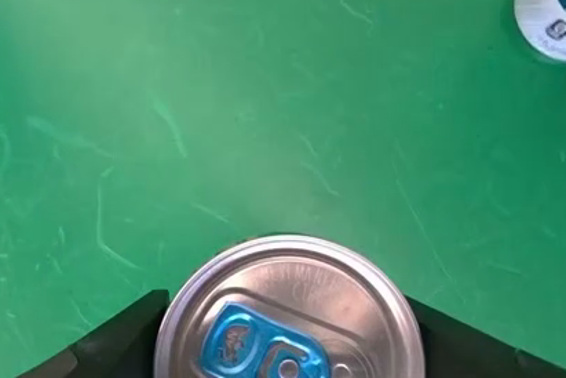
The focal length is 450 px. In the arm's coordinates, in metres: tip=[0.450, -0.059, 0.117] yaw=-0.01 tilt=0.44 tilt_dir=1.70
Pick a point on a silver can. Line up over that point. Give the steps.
Silver can: pixel (291, 353)
Spot straight below the gripper: (279, 311)
Gap right in the picture ≈ 0.001 m
Gap up in the picture ≈ -0.007 m
Picture right, in the arm's axes = (cos(yaw), sin(yaw)) = (cos(-0.01), sin(-0.01)) = (1.000, -0.010)
Picture up, in the arm's axes = (-sin(yaw), cos(yaw)) = (0.010, 1.000)
Move = gap right × picture right + gap up × picture up = 0.001 × (1.000, -0.010) + (-0.007) × (0.010, 1.000) = (0.001, -0.007) m
New position = tip + move = (0.450, -0.059) + (0.001, -0.007) = (0.451, -0.066) m
Length of the move = √(0.001² + (-0.007)²) = 0.007 m
Lined up before moving (within 0.02 m)? 0.007 < 0.02, so yes
